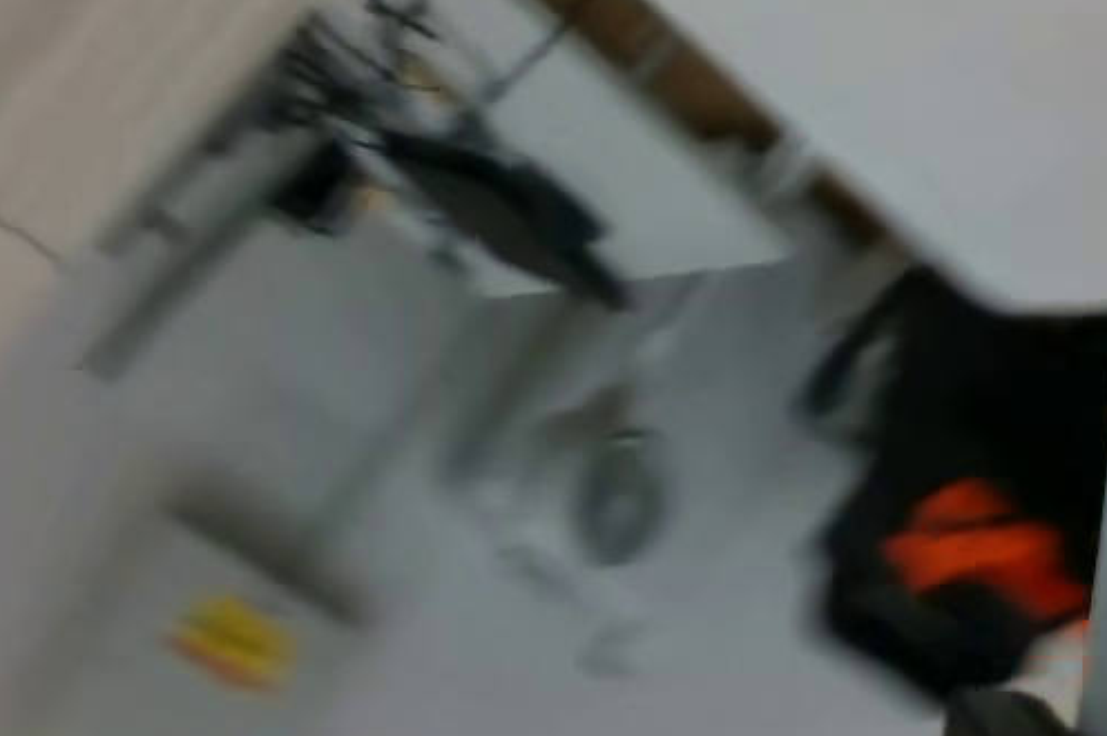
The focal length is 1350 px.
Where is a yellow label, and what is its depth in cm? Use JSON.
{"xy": [222, 634], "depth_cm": 240.8}
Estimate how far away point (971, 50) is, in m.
0.548
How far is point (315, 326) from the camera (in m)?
2.456
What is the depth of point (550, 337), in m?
2.532
